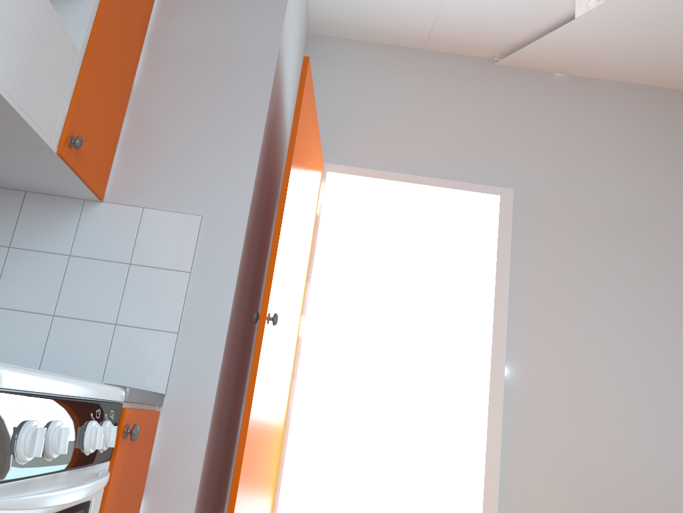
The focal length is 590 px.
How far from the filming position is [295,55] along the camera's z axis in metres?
2.60

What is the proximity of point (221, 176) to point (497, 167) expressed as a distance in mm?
1592

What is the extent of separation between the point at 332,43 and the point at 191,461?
2262 millimetres

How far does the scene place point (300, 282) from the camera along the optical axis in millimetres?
2473

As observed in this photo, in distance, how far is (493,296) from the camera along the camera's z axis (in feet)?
8.97

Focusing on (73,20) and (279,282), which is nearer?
(73,20)

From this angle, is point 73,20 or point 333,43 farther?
point 333,43

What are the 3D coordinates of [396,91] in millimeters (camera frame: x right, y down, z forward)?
(375, -817, 3046)

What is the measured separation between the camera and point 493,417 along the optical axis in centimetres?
258

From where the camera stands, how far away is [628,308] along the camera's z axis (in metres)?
2.76

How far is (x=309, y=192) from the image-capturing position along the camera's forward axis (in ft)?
7.93

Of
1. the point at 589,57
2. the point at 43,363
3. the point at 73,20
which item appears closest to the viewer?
the point at 73,20

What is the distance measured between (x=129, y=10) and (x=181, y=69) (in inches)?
9.5

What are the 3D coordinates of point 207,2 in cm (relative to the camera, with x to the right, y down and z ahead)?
(-41, -87, 208)

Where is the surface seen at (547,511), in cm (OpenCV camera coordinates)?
(95, 111, 250)

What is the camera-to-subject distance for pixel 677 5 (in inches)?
100

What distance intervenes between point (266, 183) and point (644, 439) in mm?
1991

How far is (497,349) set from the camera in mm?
2659

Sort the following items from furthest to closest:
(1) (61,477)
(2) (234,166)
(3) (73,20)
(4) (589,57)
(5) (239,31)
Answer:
1. (4) (589,57)
2. (5) (239,31)
3. (2) (234,166)
4. (3) (73,20)
5. (1) (61,477)

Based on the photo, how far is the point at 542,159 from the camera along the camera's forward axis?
296cm

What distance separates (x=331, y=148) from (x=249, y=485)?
5.54 ft

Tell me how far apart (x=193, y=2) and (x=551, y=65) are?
1.90m

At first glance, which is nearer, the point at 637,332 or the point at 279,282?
the point at 279,282
